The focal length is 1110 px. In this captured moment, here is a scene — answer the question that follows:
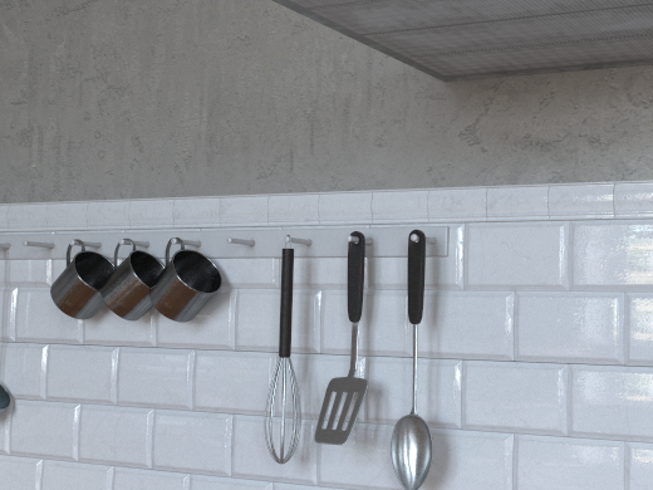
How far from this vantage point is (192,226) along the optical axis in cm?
223

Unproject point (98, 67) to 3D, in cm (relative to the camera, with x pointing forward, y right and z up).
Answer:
(244, -49, 38)

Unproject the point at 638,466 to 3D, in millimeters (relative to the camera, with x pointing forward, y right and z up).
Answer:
(1741, 495, -352)

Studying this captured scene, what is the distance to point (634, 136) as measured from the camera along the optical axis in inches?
71.7

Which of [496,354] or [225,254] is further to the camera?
[225,254]

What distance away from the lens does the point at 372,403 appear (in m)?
1.99

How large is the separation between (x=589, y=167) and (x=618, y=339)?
0.30 meters

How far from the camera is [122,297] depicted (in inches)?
85.5

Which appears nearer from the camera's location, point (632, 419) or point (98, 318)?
point (632, 419)

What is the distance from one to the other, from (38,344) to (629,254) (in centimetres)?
129

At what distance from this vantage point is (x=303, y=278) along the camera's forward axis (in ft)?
6.85

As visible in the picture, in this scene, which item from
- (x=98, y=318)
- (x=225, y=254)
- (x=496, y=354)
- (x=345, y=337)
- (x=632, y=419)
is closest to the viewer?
(x=632, y=419)

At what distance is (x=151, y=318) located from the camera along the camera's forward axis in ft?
7.43

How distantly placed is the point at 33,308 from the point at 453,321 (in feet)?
3.23

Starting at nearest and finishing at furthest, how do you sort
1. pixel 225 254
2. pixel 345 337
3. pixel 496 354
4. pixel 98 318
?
pixel 496 354 → pixel 345 337 → pixel 225 254 → pixel 98 318

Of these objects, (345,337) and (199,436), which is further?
(199,436)

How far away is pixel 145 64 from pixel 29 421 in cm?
79

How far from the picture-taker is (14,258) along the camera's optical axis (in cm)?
246

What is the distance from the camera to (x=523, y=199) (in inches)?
73.6

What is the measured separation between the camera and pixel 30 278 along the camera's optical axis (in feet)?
8.01

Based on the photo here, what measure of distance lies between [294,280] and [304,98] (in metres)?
0.36

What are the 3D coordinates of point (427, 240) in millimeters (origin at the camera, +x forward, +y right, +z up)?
(1916, 175, 8)

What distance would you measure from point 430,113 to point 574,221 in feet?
1.18
